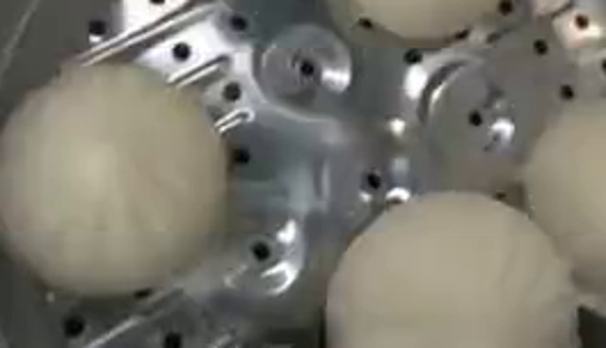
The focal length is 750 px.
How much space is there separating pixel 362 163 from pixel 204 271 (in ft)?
0.233

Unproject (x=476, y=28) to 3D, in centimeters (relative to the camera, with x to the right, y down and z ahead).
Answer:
(7.3, -6.1, 30.4)

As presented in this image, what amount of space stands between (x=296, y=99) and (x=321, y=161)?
0.026m

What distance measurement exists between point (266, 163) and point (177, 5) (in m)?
0.070

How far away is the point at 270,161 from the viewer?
289 mm

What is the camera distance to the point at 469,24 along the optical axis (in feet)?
0.951

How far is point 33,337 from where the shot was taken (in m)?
0.264

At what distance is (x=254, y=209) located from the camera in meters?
0.286

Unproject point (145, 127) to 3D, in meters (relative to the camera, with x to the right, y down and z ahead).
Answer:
(-0.048, -0.015, 0.245)

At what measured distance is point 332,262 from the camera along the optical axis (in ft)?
0.935

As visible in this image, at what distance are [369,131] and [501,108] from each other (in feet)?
0.187

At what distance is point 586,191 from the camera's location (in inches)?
10.53

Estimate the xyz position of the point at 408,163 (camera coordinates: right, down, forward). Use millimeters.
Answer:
(42, -4, 294)

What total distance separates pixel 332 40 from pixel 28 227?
0.130 m

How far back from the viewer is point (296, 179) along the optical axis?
0.289 metres

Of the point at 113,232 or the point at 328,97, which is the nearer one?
the point at 113,232

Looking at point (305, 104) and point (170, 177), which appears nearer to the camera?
point (170, 177)

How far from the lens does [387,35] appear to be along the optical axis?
30.1 cm

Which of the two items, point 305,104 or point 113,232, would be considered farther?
point 305,104

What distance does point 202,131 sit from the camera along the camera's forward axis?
0.846 ft

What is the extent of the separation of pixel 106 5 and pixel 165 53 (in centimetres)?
2.8
